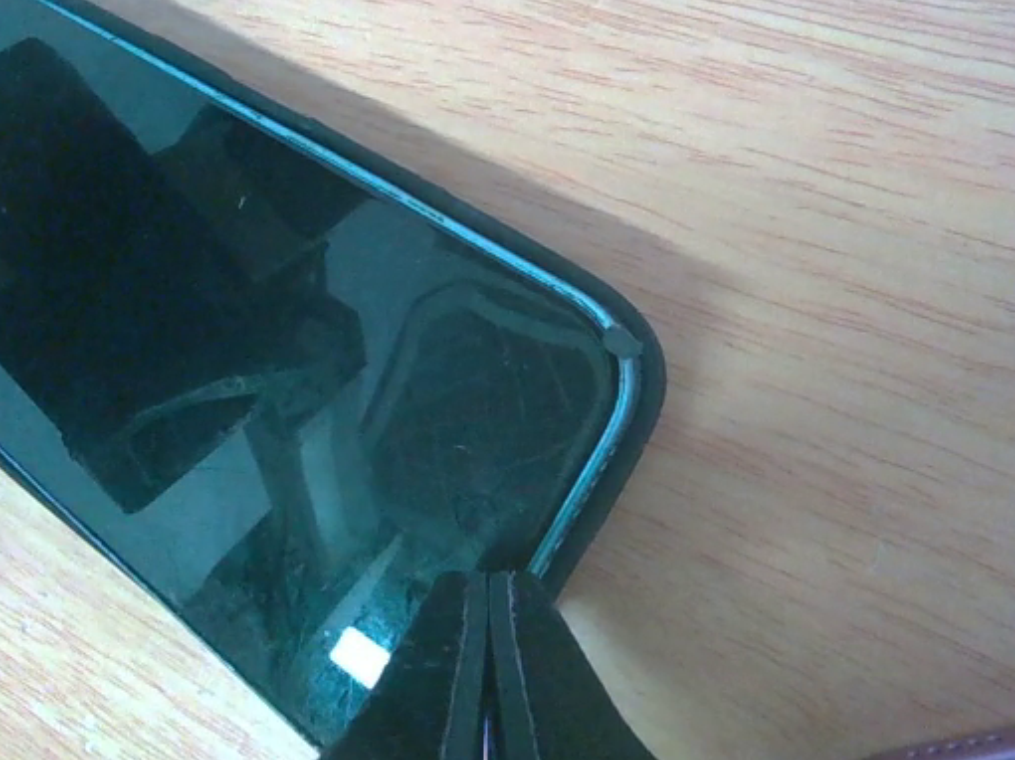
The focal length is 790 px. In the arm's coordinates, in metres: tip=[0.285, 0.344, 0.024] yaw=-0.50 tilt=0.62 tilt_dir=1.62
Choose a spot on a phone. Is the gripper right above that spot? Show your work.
Phone: at (305, 386)
Going straight down, the gripper lands at: (498, 601)
Offset right in the image: about -0.029 m
Offset up in the image: about 0.028 m
Image right, in the arm's axes = (cos(yaw), sin(yaw)) = (cos(-0.50), sin(-0.50)) = (0.878, -0.479)
Image up, in the arm's axes = (-sin(yaw), cos(yaw)) = (0.479, 0.878)
Move = offset right * image right + offset up * image up = -0.029 * (0.878, -0.479) + 0.028 * (0.479, 0.878) = (-0.012, 0.038) m
Target = tip + move = (0.285, 0.344) + (-0.012, 0.038) = (0.273, 0.382) m
Length of the move = sqrt((-0.012)^2 + 0.038^2) = 0.040 m
Lined up (within 0.02 m)? 0.040 >= 0.02, so no
